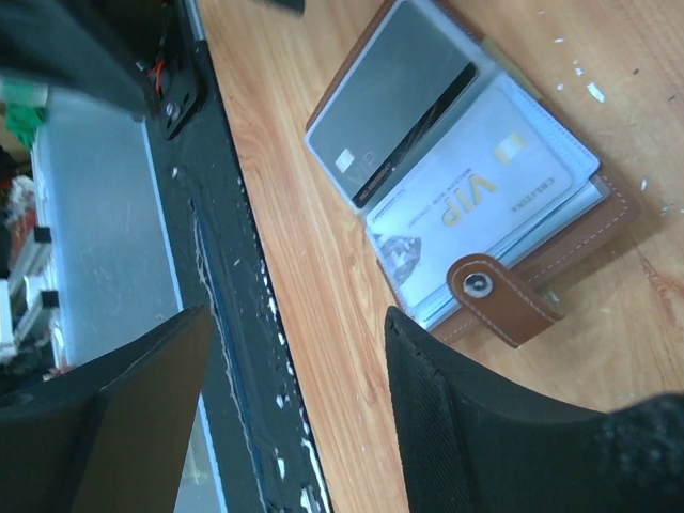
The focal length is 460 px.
If a level laser beam moves downward across the image from its top, which of the brown wallet or the white credit card at (490,181) does it cross first?

the white credit card

Moving the brown wallet away from the photo's centre by pulling: which side is the puller on, left or right?

right

In a list sorted by increasing x-coordinate, would an object exactly at the image centre come after or before the brown wallet?

before

